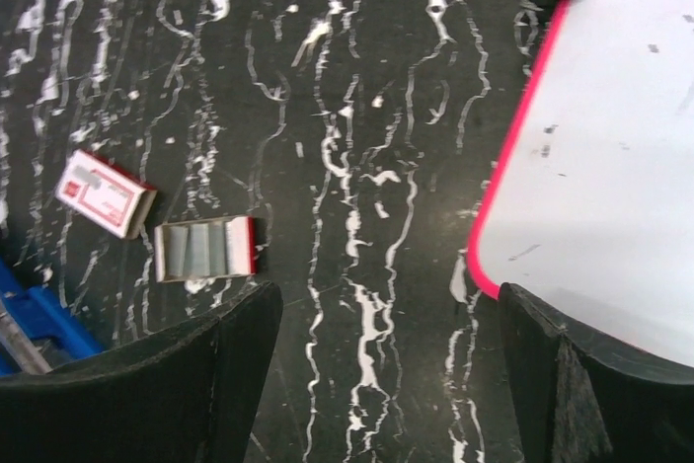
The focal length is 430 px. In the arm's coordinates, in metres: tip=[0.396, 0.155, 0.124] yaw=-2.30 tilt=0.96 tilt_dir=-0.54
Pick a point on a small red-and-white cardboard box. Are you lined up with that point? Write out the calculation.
Small red-and-white cardboard box: at (99, 190)
Spot straight below the gripper: (441, 282)
Error right in the picture ≈ -0.243 m
Error up in the picture ≈ 0.065 m
Picture right, in the arm's axes = (cos(yaw), sin(yaw)) = (cos(-2.30), sin(-2.30)) = (-0.666, -0.746)
Picture up, in the arm's axes = (-sin(yaw), cos(yaw)) = (0.746, -0.666)
Move = error right · picture right + error up · picture up = -0.243 · (-0.666, -0.746) + 0.065 · (0.746, -0.666) = (0.210, 0.138) m
Target = tip + move = (0.396, 0.155) + (0.210, 0.138) = (0.606, 0.293) m
Length of the move = √(0.210² + 0.138²) = 0.251 m
Lined up (within 0.02 m)? 0.251 ≥ 0.02, so no
